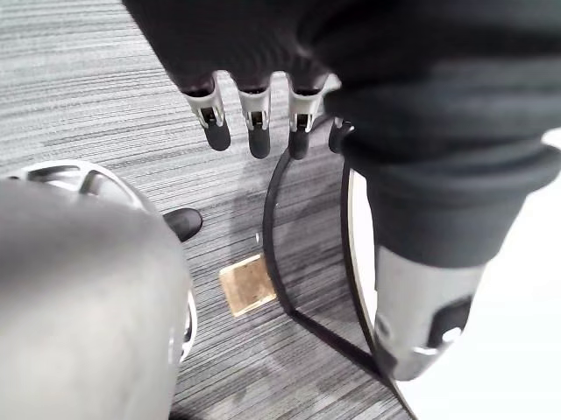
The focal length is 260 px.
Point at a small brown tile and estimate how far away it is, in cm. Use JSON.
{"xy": [246, 283], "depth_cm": 56.8}
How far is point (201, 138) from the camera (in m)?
0.569
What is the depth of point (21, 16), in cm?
48.2
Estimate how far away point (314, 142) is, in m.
0.663
